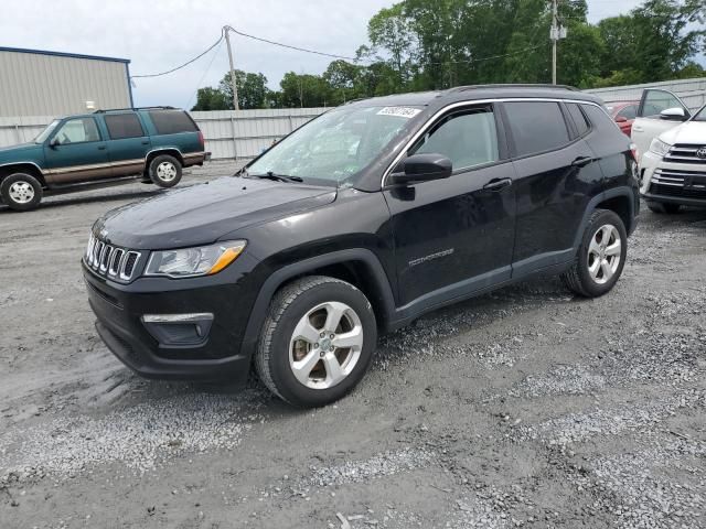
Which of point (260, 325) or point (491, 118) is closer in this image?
point (260, 325)

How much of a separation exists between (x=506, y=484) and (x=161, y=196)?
2739 mm

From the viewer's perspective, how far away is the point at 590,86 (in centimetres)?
5759

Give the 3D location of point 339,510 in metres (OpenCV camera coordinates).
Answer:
(-0.06, 1.05, 2.40)

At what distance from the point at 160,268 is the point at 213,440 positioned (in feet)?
3.12

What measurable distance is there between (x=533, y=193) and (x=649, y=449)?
6.36 ft

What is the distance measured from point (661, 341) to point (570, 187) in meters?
1.28

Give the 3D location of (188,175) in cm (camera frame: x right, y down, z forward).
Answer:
(-504, -271, 1716)

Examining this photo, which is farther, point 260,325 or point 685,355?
point 685,355

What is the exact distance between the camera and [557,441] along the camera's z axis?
2.82 m

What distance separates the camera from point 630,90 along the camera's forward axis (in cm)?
2998

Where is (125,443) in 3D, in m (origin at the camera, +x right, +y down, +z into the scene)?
(-1.20, 0.94, 2.95)

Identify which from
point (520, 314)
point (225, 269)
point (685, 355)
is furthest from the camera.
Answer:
point (520, 314)

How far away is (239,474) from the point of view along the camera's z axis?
2668 mm

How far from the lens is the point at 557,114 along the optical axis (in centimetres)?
446

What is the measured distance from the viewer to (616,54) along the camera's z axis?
73.4 meters

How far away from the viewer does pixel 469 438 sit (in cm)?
289

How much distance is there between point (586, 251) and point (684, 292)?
111cm

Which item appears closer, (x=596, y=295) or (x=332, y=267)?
(x=332, y=267)

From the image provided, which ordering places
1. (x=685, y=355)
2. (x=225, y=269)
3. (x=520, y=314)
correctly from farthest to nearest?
(x=520, y=314), (x=685, y=355), (x=225, y=269)

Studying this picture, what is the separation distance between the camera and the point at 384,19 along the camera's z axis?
7256 centimetres

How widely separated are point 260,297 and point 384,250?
0.81m

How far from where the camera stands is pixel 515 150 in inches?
159
